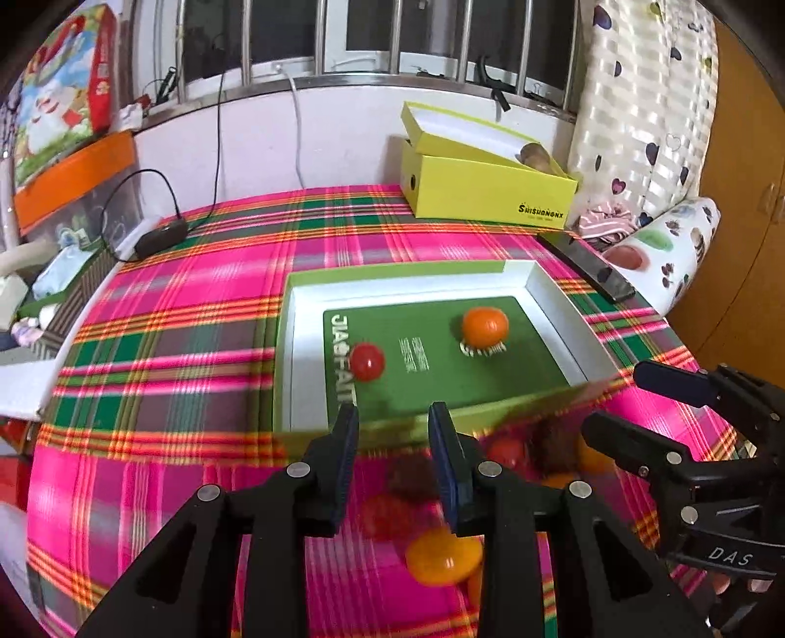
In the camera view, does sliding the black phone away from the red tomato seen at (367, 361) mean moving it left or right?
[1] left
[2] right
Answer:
[2] right
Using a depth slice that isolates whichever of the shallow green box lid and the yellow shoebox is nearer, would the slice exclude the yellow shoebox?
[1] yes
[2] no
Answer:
[1] yes
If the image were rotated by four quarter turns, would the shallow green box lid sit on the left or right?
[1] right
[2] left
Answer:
[1] right
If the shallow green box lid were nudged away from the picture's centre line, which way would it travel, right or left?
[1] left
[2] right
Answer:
[2] right
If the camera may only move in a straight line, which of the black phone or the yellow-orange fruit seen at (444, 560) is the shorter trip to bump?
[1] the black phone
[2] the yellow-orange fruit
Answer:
[2] the yellow-orange fruit
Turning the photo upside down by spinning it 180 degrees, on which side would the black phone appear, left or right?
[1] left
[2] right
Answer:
[1] left
